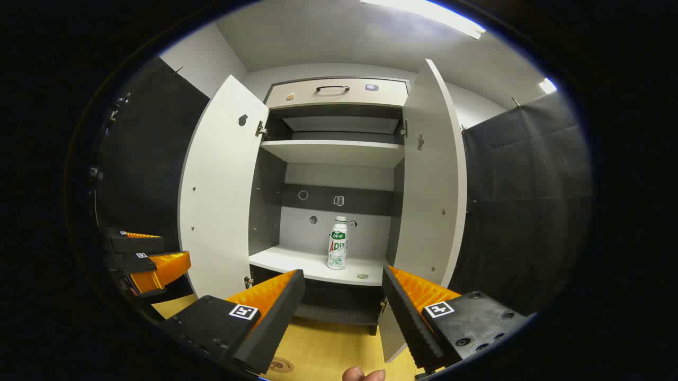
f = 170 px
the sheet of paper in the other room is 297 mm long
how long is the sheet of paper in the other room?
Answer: 297 mm
So how far is the bottle at (337, 243) from pixel (402, 103)? (Unit: centimeters)
Answer: 55.0 centimetres
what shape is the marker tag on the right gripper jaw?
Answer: square
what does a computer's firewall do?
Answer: it filters network traffic to block connections that aren't allowed.
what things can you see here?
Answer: cabinet, bottle, gripper jaws, ceiling light, fingertips
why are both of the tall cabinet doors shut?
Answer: they aren't shut, both tall doors are swung open.
